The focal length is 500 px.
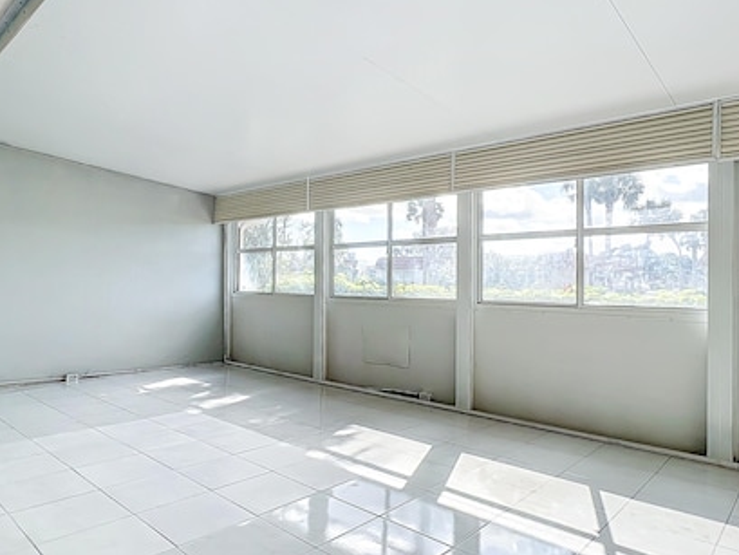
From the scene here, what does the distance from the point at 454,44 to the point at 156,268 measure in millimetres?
5179

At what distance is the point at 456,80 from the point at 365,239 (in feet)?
9.10

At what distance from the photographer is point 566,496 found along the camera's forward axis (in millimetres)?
2864

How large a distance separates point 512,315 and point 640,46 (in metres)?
2.41

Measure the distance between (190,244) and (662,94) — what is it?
19.1 feet

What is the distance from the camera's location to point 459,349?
483 cm

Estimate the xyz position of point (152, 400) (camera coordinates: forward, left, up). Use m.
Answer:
(4.99, 2.20, -1.25)

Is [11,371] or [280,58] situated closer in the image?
[280,58]

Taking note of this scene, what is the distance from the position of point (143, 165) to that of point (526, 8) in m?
4.83

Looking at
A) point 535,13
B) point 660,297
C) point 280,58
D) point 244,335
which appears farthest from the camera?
point 244,335

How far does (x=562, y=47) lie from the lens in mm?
2851

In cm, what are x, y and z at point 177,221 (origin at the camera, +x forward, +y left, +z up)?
(690, 265, 76)

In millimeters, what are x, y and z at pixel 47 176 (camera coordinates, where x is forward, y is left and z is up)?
(5649, 3644, 1135)

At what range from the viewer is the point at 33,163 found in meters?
5.54

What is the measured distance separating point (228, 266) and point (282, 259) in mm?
1089

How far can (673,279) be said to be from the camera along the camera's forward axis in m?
3.79

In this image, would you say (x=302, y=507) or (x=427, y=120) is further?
(x=427, y=120)

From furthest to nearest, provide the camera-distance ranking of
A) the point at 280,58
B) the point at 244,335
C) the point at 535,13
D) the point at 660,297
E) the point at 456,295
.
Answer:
the point at 244,335, the point at 456,295, the point at 660,297, the point at 280,58, the point at 535,13

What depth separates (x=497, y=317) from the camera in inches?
184

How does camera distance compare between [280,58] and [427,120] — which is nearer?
[280,58]

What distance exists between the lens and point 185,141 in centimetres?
493

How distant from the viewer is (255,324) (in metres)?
7.05

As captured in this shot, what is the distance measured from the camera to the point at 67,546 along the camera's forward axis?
7.14ft
